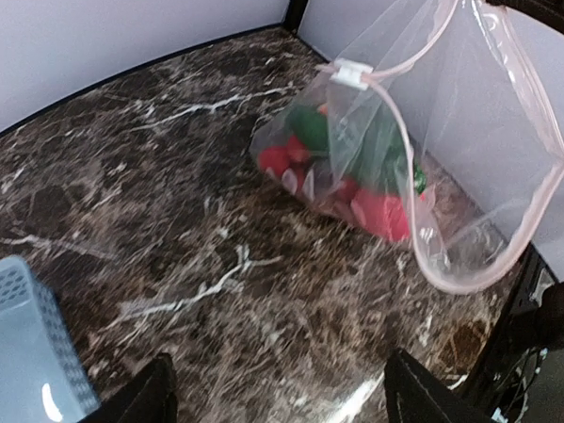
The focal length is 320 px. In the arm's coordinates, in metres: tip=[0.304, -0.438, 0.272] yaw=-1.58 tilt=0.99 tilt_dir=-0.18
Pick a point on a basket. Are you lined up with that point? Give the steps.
Basket: at (34, 381)
Spot straight below the gripper: (221, 374)
Offset right in the image ≈ -0.208 m
Offset up in the image ≈ -0.041 m
Image right, in the arm's axes = (cos(yaw), sin(yaw)) = (cos(-1.58), sin(-1.58)) = (-0.009, -1.000)
Image up, in the arm's axes = (-sin(yaw), cos(yaw)) = (1.000, -0.009)
Move = offset right × image right + offset up × image up = -0.208 × (-0.009, -1.000) + (-0.041) × (1.000, -0.009) = (-0.039, 0.208) m
Goal = tip + move = (0.304, -0.438) + (-0.039, 0.208) = (0.265, -0.230) m
Distance to move = √((-0.039)² + 0.208²) = 0.212 m
Lined up (within 0.02 m)? 0.212 ≥ 0.02, so no
